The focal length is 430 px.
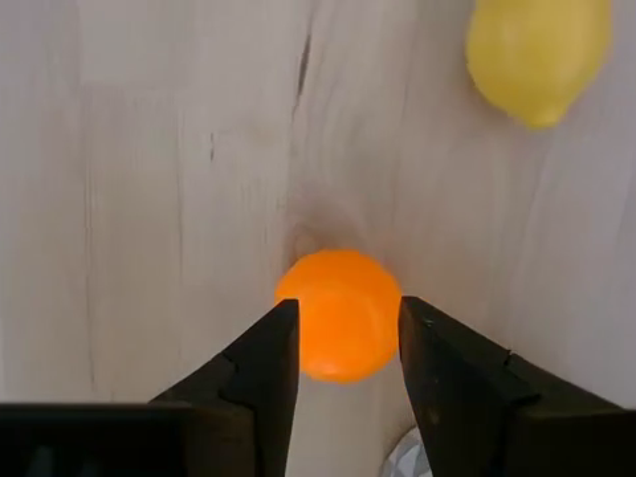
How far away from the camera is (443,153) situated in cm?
18.2

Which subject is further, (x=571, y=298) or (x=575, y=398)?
(x=571, y=298)

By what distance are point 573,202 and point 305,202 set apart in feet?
0.370

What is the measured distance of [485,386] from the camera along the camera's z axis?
6.5 centimetres

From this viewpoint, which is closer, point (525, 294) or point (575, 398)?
point (575, 398)

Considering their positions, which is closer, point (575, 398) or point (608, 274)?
point (575, 398)

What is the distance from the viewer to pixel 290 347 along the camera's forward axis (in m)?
0.082

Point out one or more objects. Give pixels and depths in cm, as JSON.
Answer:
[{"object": "orange", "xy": [338, 314], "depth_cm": 15.1}]

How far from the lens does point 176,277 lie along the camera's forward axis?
19.6cm

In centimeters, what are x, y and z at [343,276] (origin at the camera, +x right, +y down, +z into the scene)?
(0.9, 1.4, 15.9)

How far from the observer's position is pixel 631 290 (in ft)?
0.626

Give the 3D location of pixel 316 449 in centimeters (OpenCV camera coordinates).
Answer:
(-0.1, 10.5, 21.2)

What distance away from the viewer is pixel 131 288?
0.649ft

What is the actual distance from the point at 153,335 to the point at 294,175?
0.103 m

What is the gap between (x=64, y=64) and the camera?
0.179 metres

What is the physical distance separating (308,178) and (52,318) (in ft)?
0.467

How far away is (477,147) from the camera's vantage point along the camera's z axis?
18.1cm

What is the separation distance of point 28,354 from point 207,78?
0.162m
